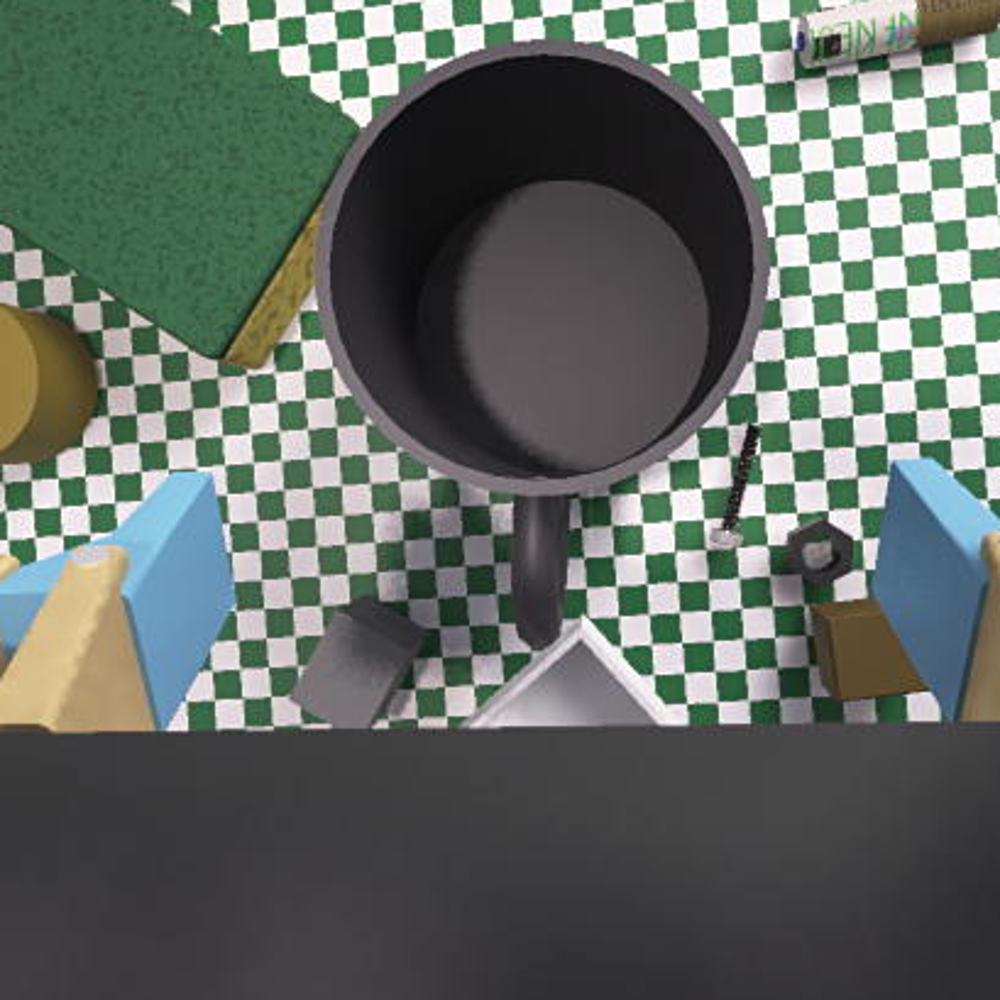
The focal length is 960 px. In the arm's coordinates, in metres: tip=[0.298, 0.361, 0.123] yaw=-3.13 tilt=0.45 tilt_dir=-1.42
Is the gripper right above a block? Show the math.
Block: at (358, 663)
Spot straight below the gripper: (577, 499)
Error right in the image ≈ -0.056 m
Error up in the image ≈ -0.040 m
Image right, in the arm's axes = (cos(yaw), sin(yaw)) = (cos(-3.13), sin(-3.13)) = (-1.000, -0.012)
Image up, in the arm's axes = (-sin(yaw), cos(yaw)) = (0.012, -1.000)
Move = error right × image right + error up × image up = -0.056 × (-1.000, -0.012) + (-0.040) × (0.012, -1.000) = (0.056, 0.041) m
Target = tip + move = (0.298, 0.361) + (0.056, 0.041) = (0.354, 0.402) m
Length of the move = √(0.056² + 0.041²) = 0.069 m
Lined up (within 0.02 m)? 0.069 ≥ 0.02, so no
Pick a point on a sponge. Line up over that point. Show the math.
Sponge: at (125, 143)
Spot straight below the gripper: (577, 499)
Error right in the image ≈ -0.113 m
Error up in the image ≈ 0.095 m
Image right, in the arm's axes = (cos(yaw), sin(yaw)) = (cos(-3.13), sin(-3.13)) = (-1.000, -0.012)
Image up, in the arm's axes = (-sin(yaw), cos(yaw)) = (0.012, -1.000)
Move = error right × image right + error up × image up = -0.113 × (-1.000, -0.012) + 0.095 × (0.012, -1.000) = (0.114, -0.094) m
Target = tip + move = (0.298, 0.361) + (0.114, -0.094) = (0.412, 0.267) m
Length of the move = √(0.114² + (-0.094)²) = 0.148 m
Lined up to begin with (within 0.02 m)? 0.148 ≥ 0.02, so no
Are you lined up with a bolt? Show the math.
Bolt: at (737, 490)
Spot straight below the gripper: (577, 499)
Error right in the image ≈ 0.044 m
Error up in the image ≈ 0.002 m
Image right, in the arm's axes = (cos(yaw), sin(yaw)) = (cos(-3.13), sin(-3.13)) = (-1.000, -0.012)
Image up, in the arm's axes = (-sin(yaw), cos(yaw)) = (0.012, -1.000)
Move = error right × image right + error up × image up = 0.044 × (-1.000, -0.012) + 0.002 × (0.012, -1.000) = (-0.044, -0.003) m
Target = tip + move = (0.298, 0.361) + (-0.044, -0.003) = (0.254, 0.358) m
Length of the move = √((-0.044)² + (-0.003)²) = 0.044 m
Lined up (within 0.02 m)? 0.044 ≥ 0.02, so no
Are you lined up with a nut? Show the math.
Nut: at (837, 563)
Spot straight below the gripper: (577, 499)
Error right in the image ≈ 0.070 m
Error up in the image ≈ -0.018 m
Image right, in the arm's axes = (cos(yaw), sin(yaw)) = (cos(-3.13), sin(-3.13)) = (-1.000, -0.012)
Image up, in the arm's axes = (-sin(yaw), cos(yaw)) = (0.012, -1.000)
Move = error right × image right + error up × image up = 0.070 × (-1.000, -0.012) + (-0.018) × (0.012, -1.000) = (-0.070, 0.017) m
Target = tip + move = (0.298, 0.361) + (-0.070, 0.017) = (0.228, 0.378) m
Length of the move = √((-0.070)² + 0.017²) = 0.072 m
Lined up (within 0.02 m)? 0.072 ≥ 0.02, so no
